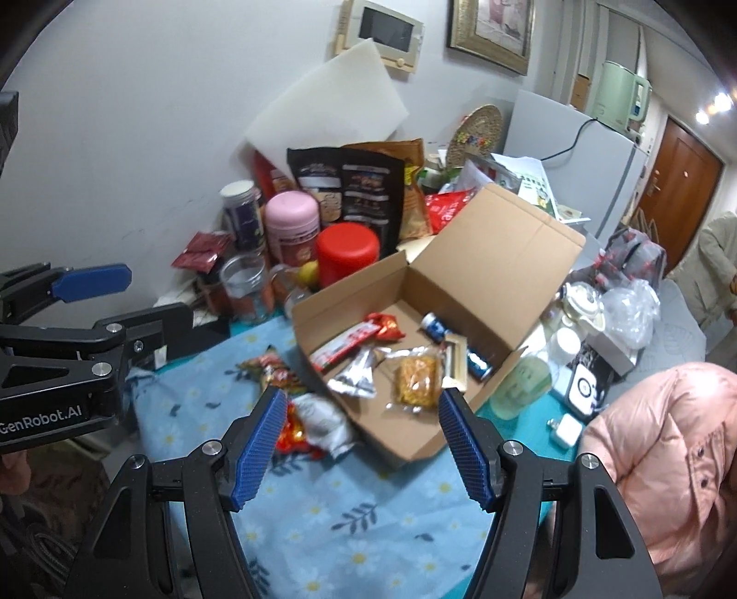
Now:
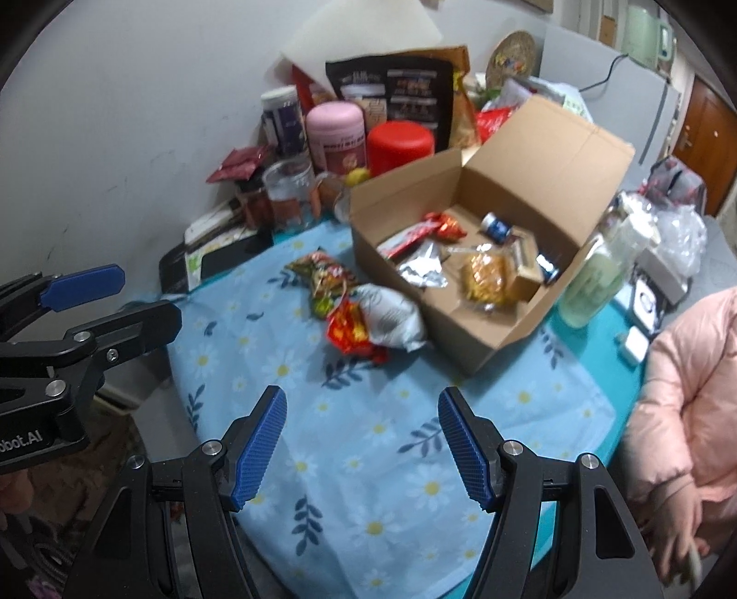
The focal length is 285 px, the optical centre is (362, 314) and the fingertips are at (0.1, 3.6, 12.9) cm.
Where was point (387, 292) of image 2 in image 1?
[320, 405]
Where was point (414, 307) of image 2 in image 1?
[343, 418]
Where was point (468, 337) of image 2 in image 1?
[386, 448]
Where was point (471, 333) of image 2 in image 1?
[388, 446]
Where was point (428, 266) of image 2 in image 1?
[361, 375]
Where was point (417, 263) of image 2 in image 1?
[352, 372]
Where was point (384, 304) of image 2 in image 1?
[317, 415]
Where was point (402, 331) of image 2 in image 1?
[330, 440]
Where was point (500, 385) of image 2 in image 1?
[422, 478]
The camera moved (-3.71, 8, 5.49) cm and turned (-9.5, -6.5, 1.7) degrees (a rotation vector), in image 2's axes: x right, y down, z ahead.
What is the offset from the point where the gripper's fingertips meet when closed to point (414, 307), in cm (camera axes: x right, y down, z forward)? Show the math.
Same point in image 1: (343, 418)
Lens distortion: too large to triangulate
Estimated depth ~ 29.8 cm
Right of the camera = (x - centre x) * depth / focal length = (414 - 362) * 29.8 / 285 = 5.4 cm
Down from the camera = (y - centre y) * depth / focal length = (307 - 314) * 29.8 / 285 = -0.7 cm
Offset = (right, down, depth) - fingertips = (5.4, -0.7, 29.8) - (0.1, 3.6, 12.9) = (5.3, -4.3, 16.9) cm
Would the fingertips close on that exact spot? no
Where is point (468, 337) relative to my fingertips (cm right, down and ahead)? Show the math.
Same point in image 1: (386, 448)
Lens distortion: too large to triangulate
Estimated depth ~ 26.6 cm
Right of the camera ~ 10.4 cm
Down from the camera ~ 2.2 cm
Offset = (right, down, depth) - fingertips = (10.4, 2.2, 26.6) - (0.1, 3.6, 12.9) = (10.3, -1.4, 13.7) cm
Would the fingertips close on that exact spot? no
